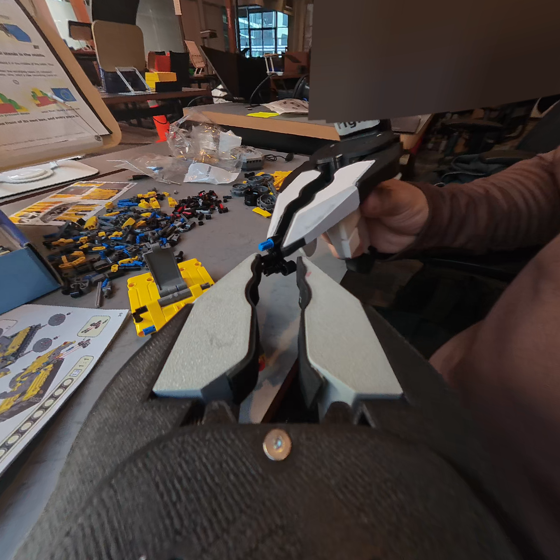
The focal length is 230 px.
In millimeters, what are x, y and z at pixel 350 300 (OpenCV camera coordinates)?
(29, 8, 96)

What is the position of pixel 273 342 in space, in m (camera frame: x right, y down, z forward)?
(-0.006, 0.057, 0.215)

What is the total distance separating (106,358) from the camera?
0.20m

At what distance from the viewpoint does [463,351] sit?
0.699 ft

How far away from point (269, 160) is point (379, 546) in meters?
0.71

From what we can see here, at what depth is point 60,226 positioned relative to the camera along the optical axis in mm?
361

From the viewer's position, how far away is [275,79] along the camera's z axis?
2976 millimetres

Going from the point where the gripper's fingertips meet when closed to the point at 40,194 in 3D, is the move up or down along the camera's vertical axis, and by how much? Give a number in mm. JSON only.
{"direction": "up", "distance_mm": 149}

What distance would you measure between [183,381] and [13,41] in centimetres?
71.6

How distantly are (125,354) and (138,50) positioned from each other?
229.8cm

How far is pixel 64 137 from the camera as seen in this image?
1.470ft

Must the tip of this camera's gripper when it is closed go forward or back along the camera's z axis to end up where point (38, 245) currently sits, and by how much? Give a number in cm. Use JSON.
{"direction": "forward", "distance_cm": 17.2}

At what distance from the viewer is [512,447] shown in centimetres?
13.9

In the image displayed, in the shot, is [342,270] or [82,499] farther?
[342,270]

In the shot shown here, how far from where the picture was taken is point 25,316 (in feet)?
0.75

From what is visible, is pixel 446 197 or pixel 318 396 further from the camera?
pixel 446 197

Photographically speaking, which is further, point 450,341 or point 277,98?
point 277,98

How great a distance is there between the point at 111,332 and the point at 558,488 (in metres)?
0.31

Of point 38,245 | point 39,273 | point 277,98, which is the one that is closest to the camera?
point 39,273

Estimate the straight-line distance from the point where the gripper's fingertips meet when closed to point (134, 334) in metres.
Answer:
0.17

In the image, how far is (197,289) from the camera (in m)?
0.19

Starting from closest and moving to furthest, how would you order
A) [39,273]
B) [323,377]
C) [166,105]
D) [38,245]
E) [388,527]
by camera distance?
1. [388,527]
2. [323,377]
3. [39,273]
4. [38,245]
5. [166,105]

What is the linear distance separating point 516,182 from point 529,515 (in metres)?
0.30

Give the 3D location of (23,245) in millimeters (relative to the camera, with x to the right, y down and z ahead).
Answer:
(-245, -33, 224)

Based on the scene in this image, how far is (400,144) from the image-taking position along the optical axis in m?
0.18

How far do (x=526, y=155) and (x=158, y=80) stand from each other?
252.6 centimetres

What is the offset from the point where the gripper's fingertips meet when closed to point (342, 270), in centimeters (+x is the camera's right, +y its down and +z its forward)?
(7.9, 0.3, 14.4)
